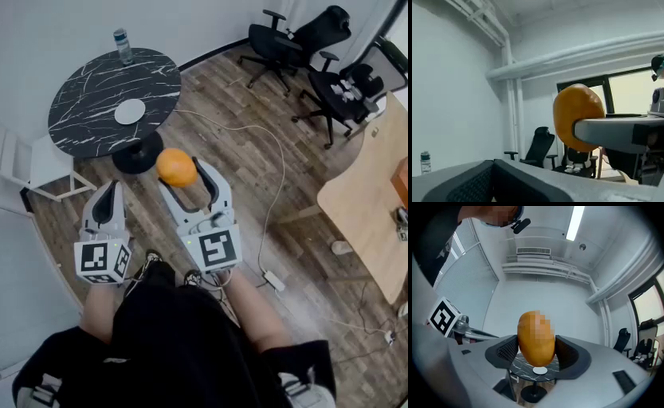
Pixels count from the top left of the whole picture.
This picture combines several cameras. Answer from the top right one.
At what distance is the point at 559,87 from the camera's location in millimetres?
2525

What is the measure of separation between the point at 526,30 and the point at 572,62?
1.166 metres

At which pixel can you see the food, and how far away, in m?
(576, 116), 0.161 m

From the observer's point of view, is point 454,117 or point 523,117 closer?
point 454,117

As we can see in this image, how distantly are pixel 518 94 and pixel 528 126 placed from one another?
0.611 metres

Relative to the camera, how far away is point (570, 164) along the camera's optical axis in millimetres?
1926

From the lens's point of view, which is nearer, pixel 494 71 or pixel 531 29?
pixel 494 71

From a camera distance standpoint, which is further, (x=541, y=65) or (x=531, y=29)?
(x=531, y=29)

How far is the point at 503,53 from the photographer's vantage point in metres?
2.343

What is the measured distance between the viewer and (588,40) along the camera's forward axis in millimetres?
2227

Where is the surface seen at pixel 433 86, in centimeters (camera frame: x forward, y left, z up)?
(106.0, 111.6, 15.8)

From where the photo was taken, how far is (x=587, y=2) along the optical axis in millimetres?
2315

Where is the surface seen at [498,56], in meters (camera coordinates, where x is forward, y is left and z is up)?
(2.570, 0.821, 0.992)

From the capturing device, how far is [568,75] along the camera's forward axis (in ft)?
8.124

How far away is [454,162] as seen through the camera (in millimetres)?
1214

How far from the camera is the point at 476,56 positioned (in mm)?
1929

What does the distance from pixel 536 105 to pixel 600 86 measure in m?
1.318

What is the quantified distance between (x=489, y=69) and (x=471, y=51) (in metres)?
0.572
